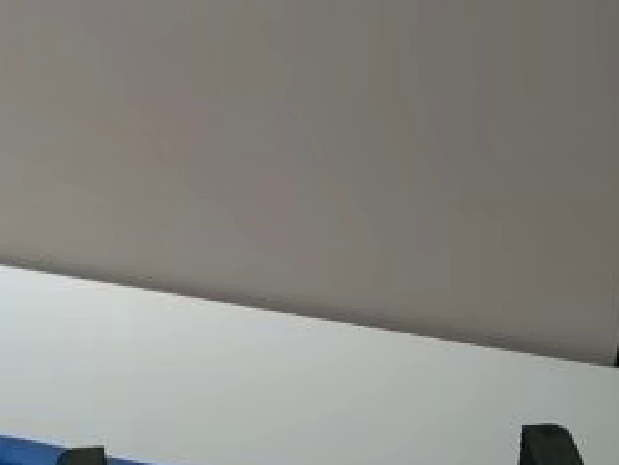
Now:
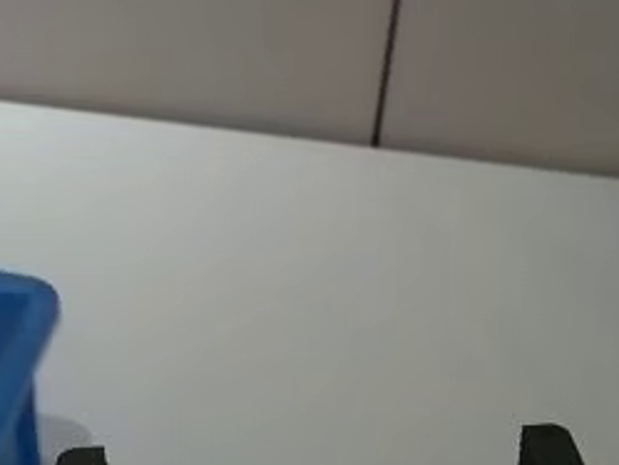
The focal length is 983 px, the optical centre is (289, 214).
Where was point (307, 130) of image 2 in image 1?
[549, 349]
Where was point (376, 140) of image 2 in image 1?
out of view
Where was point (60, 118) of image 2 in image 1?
[309, 328]
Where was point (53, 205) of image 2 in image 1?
[303, 416]
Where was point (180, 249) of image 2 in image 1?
out of view
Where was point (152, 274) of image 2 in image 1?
out of view
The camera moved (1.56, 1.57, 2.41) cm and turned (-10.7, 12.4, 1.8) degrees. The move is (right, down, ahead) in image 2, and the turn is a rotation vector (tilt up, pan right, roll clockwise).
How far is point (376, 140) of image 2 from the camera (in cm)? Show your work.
In image 1: out of view, so can't triangulate
Estimated depth ~ 58.2 cm
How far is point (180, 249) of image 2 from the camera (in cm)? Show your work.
In image 1: out of view, so can't triangulate
Estimated depth ~ 47.7 cm
